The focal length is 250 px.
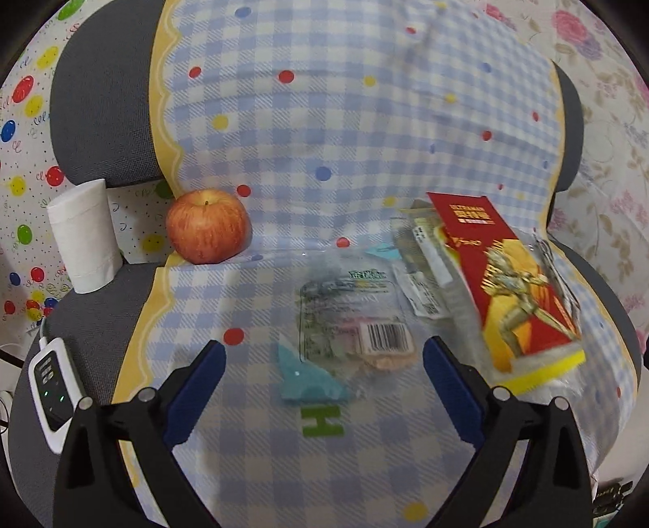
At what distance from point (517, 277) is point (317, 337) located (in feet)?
0.52

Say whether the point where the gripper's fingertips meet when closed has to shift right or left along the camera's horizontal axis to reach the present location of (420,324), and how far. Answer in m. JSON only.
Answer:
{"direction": "right", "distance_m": 0.071}

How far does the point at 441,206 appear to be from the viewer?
0.23 meters

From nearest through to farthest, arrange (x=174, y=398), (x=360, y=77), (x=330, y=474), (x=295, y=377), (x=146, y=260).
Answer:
(x=174, y=398) → (x=330, y=474) → (x=295, y=377) → (x=360, y=77) → (x=146, y=260)

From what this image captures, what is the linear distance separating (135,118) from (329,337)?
26.5 centimetres

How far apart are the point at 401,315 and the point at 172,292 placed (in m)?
0.19

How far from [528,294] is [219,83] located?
299 mm

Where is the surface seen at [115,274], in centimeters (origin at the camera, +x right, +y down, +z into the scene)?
(-22.8, 0.0, 20.3)

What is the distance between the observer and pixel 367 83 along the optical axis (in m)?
0.17

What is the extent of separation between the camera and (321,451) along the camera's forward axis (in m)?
0.11

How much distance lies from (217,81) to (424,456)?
0.31m

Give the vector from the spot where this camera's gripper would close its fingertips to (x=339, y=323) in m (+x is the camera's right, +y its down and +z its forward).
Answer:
(0.011, 0.000, 0.043)

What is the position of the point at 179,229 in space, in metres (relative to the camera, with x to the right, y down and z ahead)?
(-0.127, -0.040, 0.192)

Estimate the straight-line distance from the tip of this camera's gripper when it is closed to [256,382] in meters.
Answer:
0.05

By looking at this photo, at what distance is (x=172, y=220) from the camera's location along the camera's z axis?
0.19m

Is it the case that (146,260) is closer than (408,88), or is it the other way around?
(408,88)

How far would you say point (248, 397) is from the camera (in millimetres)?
134

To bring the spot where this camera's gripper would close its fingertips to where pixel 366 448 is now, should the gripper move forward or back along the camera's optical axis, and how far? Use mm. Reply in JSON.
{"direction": "back", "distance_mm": 20}

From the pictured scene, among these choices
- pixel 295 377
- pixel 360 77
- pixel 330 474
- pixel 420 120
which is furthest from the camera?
pixel 420 120

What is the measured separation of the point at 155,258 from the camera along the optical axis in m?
0.40

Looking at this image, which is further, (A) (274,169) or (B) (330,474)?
(A) (274,169)

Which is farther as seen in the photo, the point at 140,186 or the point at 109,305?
the point at 140,186

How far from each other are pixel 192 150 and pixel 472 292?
26.4 cm

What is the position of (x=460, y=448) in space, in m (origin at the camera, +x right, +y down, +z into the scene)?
(0.077, 0.098, 0.099)

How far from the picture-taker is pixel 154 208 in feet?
1.15

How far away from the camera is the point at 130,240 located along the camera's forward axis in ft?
1.18

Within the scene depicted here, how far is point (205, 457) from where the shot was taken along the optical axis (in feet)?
0.34
